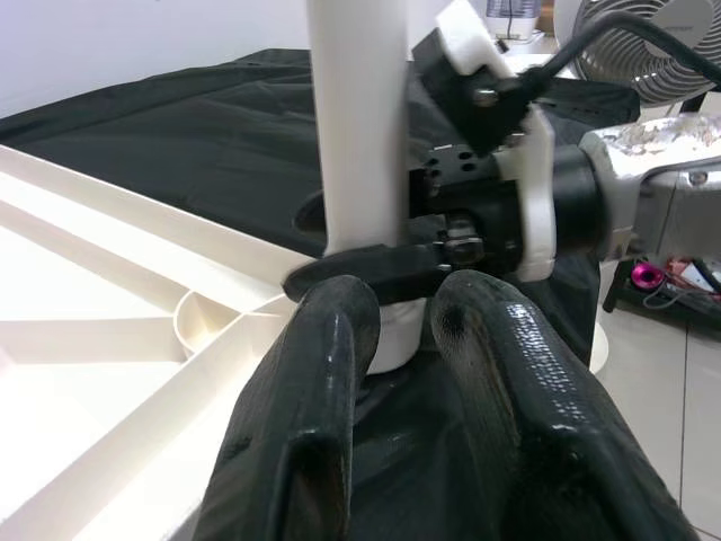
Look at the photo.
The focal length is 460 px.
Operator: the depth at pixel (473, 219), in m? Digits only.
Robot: 0.187
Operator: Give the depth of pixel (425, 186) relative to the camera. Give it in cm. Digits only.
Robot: 19.9
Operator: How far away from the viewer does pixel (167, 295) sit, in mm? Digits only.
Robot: 256
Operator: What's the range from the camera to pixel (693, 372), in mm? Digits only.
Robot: 1016
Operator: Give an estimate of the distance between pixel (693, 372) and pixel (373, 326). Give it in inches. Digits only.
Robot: 47.0
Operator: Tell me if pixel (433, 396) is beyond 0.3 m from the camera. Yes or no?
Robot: No.
